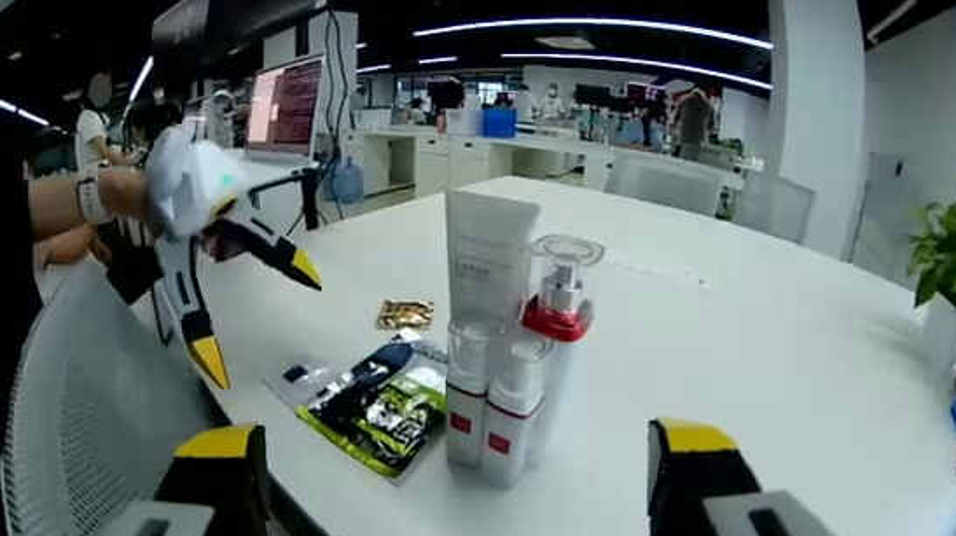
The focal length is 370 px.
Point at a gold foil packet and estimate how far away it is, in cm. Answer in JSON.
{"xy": [397, 315], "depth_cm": 43.7}
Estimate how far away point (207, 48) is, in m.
0.722
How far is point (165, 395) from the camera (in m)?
0.268
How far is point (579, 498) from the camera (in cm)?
20.7
